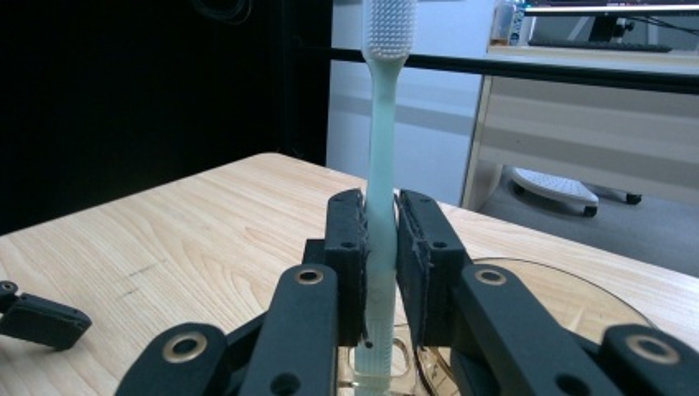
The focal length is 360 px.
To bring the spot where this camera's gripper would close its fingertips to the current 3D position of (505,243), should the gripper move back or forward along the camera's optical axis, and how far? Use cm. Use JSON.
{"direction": "forward", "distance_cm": 23.8}

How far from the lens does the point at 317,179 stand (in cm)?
48.3

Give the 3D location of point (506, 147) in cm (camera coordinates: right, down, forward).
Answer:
(60.9, -19.3, 137.7)

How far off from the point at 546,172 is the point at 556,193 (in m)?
0.53

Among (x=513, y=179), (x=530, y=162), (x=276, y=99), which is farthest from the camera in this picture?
(x=513, y=179)

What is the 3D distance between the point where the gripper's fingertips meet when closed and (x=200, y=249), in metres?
0.26

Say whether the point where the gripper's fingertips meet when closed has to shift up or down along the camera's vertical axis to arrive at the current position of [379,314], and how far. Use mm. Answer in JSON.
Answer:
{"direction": "down", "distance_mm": 26}

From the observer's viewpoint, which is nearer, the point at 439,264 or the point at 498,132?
the point at 439,264

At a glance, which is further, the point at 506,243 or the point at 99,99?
the point at 99,99

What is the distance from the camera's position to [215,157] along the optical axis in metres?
1.52

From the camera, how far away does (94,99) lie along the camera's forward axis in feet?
3.65

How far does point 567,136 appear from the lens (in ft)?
4.09

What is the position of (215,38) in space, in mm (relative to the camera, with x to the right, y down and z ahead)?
(-505, -600, 1347)

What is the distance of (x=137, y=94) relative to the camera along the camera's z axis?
1.21 metres

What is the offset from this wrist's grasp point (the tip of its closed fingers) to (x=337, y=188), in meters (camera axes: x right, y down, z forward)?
(-0.024, -0.018, 0.344)

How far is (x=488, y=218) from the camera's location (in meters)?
0.40

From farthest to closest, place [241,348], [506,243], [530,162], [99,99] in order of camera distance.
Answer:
[530,162]
[99,99]
[506,243]
[241,348]

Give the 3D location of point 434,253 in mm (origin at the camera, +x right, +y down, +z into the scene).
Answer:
(18, 12, 75)

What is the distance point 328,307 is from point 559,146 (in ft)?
4.72

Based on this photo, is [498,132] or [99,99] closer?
[99,99]

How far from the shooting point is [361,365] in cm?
10.3

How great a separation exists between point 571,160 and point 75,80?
163.3 centimetres

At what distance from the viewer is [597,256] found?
1.097ft

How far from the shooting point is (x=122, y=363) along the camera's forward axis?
8.36 inches

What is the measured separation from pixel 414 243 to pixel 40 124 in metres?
1.33

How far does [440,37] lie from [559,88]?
443mm

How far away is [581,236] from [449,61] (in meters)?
1.03
